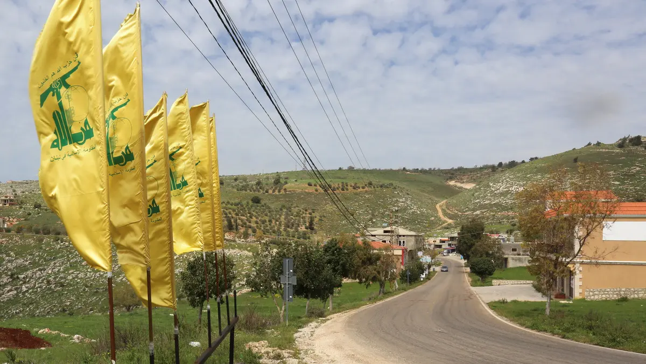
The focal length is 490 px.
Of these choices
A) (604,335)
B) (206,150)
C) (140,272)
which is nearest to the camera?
(140,272)

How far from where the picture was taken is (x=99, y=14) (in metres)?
5.76

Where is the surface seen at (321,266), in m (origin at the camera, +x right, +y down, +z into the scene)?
(-0.08, 5.31, 30.67)

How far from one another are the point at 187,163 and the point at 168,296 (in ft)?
11.5

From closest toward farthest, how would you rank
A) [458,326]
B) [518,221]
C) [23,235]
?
[458,326] < [518,221] < [23,235]

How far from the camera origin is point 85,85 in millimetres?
5613

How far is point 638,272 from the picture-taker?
36250mm

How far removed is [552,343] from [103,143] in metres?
18.0

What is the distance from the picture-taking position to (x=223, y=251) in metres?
13.4

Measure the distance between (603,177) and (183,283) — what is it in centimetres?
2534

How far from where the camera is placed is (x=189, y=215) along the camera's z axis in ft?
34.6

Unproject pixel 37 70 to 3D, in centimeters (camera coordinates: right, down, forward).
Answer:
(-322, -126, 552)

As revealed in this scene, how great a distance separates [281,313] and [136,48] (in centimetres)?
2056

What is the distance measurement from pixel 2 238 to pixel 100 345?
230 feet

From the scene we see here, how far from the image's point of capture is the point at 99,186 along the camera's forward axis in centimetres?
556

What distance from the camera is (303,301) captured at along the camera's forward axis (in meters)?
50.2

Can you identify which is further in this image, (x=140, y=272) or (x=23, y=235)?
(x=23, y=235)

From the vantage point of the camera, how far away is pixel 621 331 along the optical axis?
18.2m

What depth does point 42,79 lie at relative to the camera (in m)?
5.52

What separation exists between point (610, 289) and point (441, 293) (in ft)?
45.8

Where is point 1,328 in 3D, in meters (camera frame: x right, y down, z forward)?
(-17.69, 8.04, 26.92)

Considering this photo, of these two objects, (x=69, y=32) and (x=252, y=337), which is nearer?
(x=69, y=32)

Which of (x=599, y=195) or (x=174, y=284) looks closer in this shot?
(x=174, y=284)
